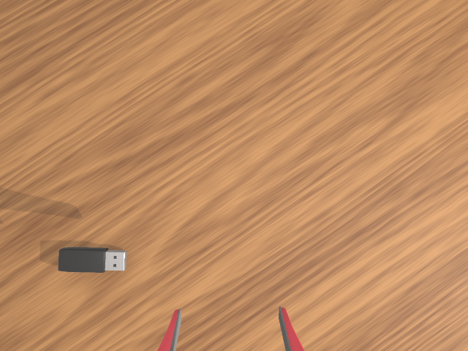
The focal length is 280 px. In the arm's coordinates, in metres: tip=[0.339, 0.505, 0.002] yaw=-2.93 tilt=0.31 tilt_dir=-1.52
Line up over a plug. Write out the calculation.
Plug: pixel (91, 259)
Spot straight below the gripper: (225, 272)
Gap right in the image ≈ -0.085 m
Gap up in the image ≈ 0.013 m
Image right, in the arm's axes = (cos(yaw), sin(yaw)) = (cos(-2.93), sin(-2.93)) = (-0.978, -0.210)
Image up, in the arm's axes = (-sin(yaw), cos(yaw)) = (0.210, -0.978)
Move = gap right × image right + gap up × image up = -0.085 × (-0.978, -0.210) + 0.013 × (0.210, -0.978) = (0.086, 0.005) m
Goal = tip + move = (0.339, 0.505) + (0.086, 0.005) = (0.425, 0.510) m
Distance to move = √(0.086² + 0.005²) = 0.086 m
Lined up to begin with (within 0.02 m)? 0.086 ≥ 0.02, so no
